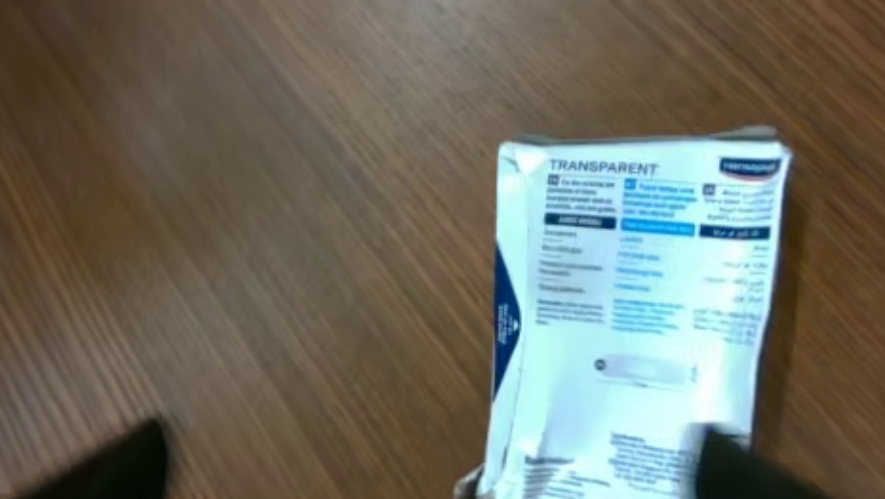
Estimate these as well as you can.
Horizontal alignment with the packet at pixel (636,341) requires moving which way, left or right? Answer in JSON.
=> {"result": "right"}
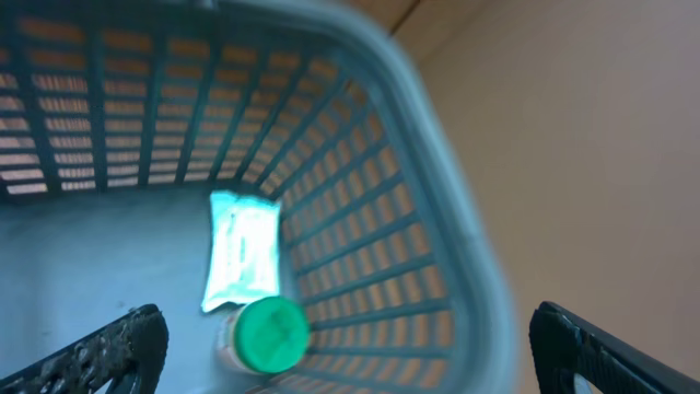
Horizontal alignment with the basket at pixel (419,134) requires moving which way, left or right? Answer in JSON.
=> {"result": "right"}
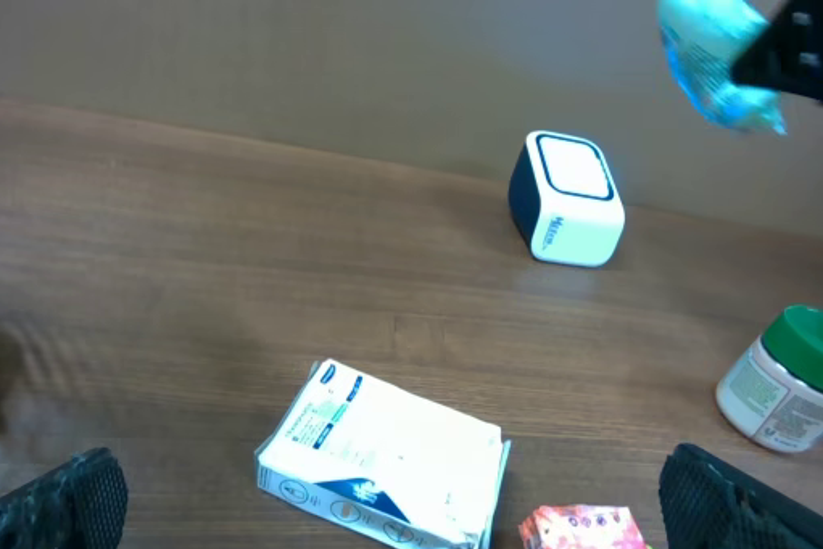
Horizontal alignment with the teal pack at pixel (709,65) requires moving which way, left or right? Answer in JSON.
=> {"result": "right"}
